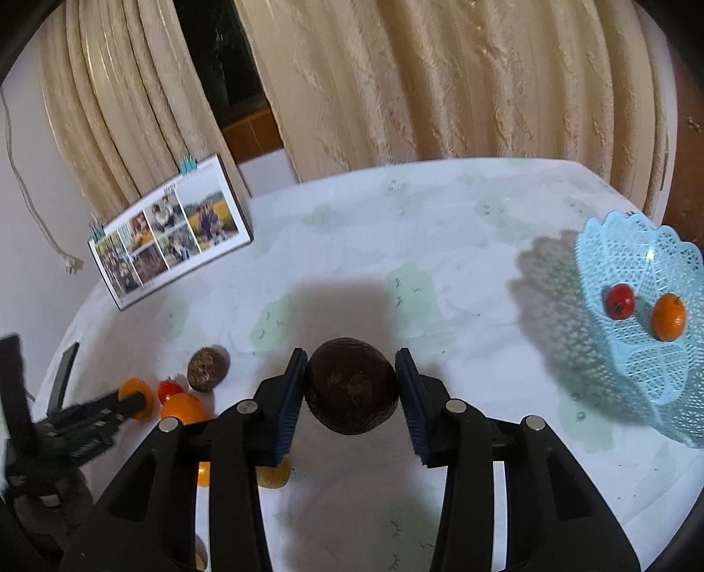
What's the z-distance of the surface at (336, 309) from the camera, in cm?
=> 23.2 centimetres
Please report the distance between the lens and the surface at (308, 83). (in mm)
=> 483 millimetres
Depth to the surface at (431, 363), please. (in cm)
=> 17.2 centimetres
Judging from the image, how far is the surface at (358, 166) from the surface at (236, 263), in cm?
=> 40.9 centimetres
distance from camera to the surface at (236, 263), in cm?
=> 34.1 centimetres
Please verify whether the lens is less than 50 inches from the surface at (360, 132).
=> yes
